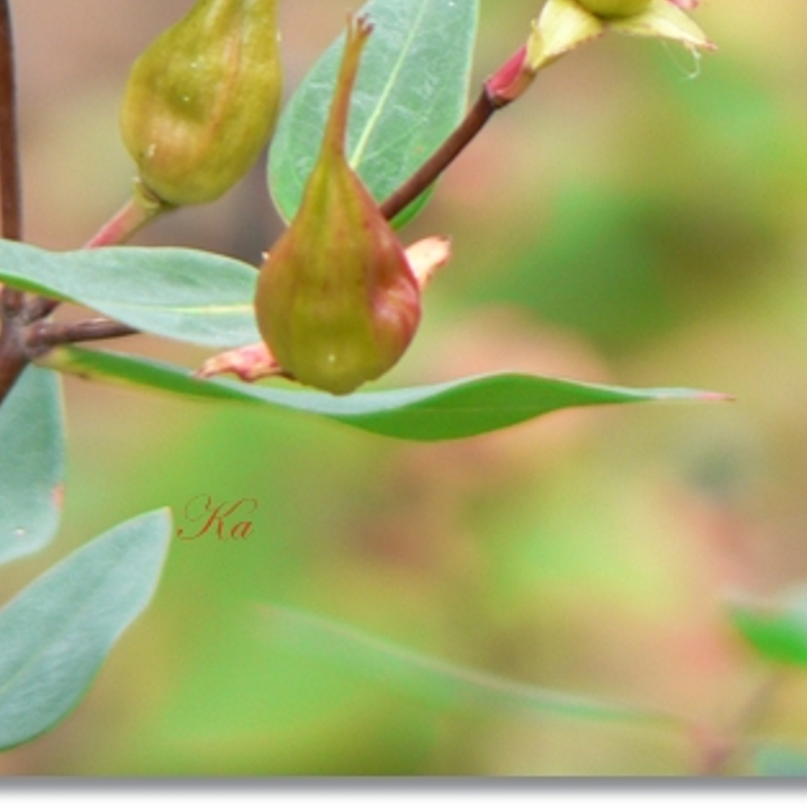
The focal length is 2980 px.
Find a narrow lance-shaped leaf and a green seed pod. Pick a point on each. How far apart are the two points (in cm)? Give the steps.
Narrow lance-shaped leaf: at (386, 404), depth ≈ 12.4 cm
Green seed pod: at (217, 65), depth ≈ 13.2 cm
Gap across the image ≈ 1.6 cm
Depth gap = 13.2 - 12.4 = 0.8 cm
Total distance = √(gap across the image² + depth gap²) = √(1.6² + 0.8²) = 1.8 cm
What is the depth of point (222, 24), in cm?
13.2
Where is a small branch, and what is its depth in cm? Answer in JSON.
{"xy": [3, 109], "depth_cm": 13.0}
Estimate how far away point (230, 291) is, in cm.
13.0
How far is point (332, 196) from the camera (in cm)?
11.9
